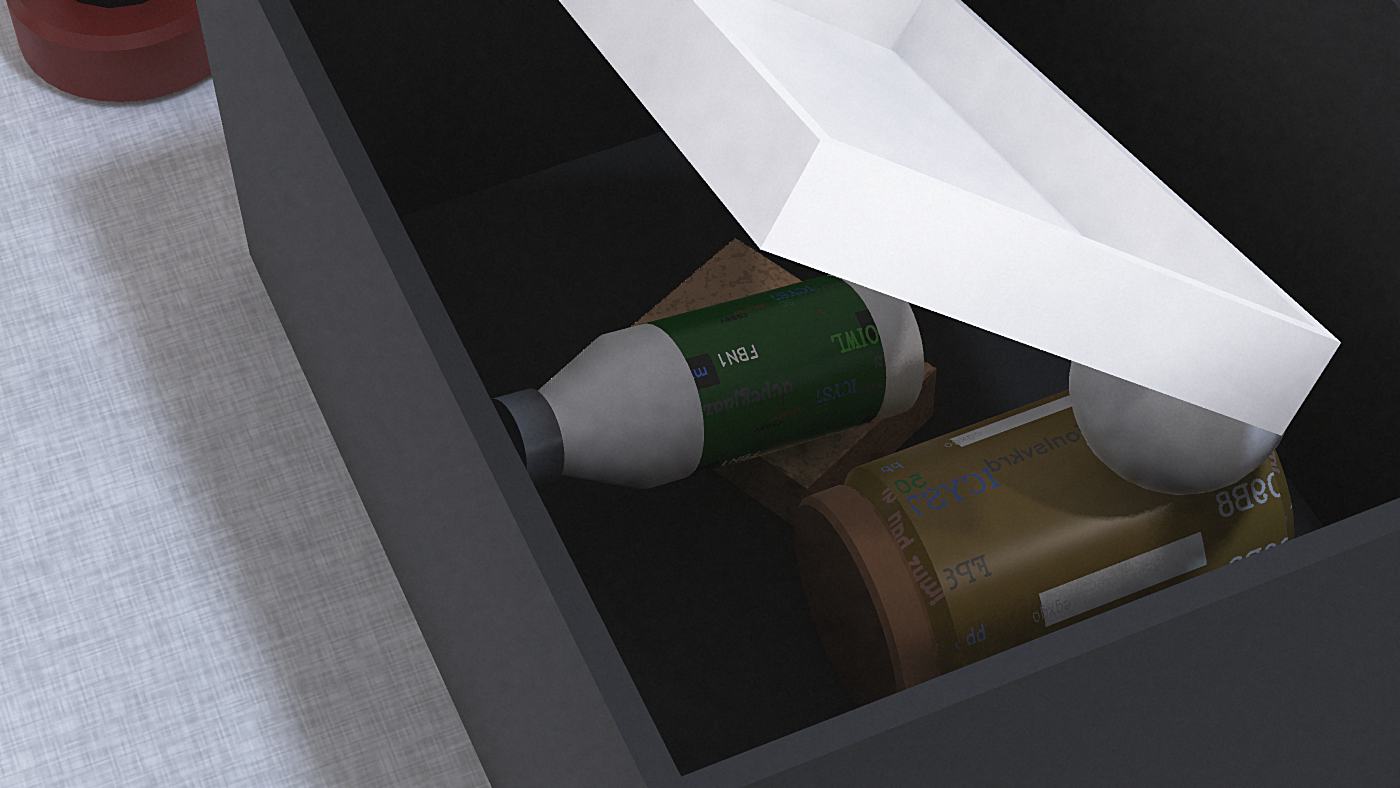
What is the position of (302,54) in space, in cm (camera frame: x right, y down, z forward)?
(-11.1, -9.5, 78.2)

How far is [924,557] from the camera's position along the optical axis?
32.94 inches

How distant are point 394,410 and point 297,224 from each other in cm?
9.5

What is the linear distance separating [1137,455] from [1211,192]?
15.9cm

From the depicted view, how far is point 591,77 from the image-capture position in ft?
3.362

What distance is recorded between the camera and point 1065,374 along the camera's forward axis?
3.231 ft

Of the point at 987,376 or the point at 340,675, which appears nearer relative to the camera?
the point at 340,675

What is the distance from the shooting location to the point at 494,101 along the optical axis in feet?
3.323

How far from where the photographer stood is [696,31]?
2.348 feet

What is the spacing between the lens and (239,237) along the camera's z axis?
1036mm

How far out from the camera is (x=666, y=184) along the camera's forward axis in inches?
41.14

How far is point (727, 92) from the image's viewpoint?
69.5 centimetres

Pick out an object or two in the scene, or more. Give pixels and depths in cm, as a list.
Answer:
- bottle (720, 385): 87.1 cm

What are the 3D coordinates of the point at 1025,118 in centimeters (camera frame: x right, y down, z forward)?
(10.2, -8.6, 87.7)

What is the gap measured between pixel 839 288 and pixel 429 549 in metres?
0.164

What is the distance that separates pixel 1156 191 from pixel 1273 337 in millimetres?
93

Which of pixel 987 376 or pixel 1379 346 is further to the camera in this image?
pixel 987 376

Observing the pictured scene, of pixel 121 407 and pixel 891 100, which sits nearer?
pixel 891 100
